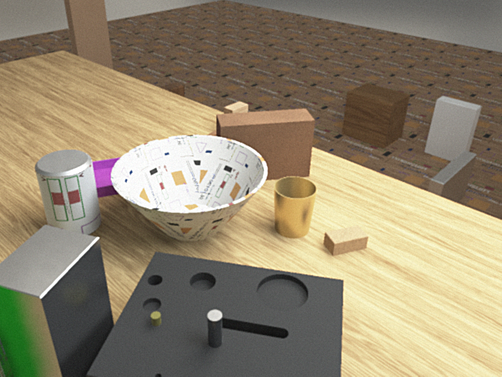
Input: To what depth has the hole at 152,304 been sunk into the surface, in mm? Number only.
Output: 6
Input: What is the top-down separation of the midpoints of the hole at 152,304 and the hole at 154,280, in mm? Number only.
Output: 34
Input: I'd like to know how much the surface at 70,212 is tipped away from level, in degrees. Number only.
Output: 90
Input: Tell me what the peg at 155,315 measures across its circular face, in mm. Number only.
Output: 9
